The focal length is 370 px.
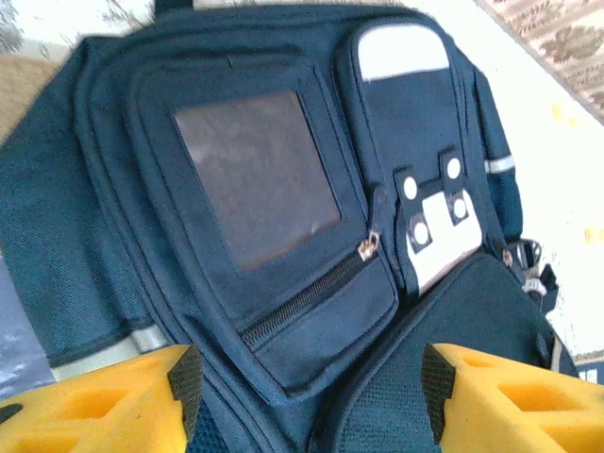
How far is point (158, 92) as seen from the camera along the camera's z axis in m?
0.159

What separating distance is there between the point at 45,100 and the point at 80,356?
10.9 cm

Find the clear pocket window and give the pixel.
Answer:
[255, 175]

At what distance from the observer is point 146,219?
0.514 ft

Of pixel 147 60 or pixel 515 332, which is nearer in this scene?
pixel 147 60

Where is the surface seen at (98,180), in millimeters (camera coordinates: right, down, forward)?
(-86, -19, 151)

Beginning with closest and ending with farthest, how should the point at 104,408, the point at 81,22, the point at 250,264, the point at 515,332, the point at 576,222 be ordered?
the point at 104,408, the point at 250,264, the point at 81,22, the point at 515,332, the point at 576,222

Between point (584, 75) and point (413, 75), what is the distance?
1.366 ft

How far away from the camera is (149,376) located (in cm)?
7.3

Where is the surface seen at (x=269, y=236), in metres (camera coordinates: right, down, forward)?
(-0.019, 0.005, 0.191)

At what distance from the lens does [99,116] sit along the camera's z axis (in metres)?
0.152

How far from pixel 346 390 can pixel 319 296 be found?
51mm

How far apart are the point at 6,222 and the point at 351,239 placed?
16.7 cm

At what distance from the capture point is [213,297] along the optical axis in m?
0.166

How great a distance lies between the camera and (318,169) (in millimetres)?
212

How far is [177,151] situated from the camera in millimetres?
160

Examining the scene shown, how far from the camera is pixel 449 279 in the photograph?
25.8 cm

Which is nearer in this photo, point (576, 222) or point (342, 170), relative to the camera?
point (342, 170)
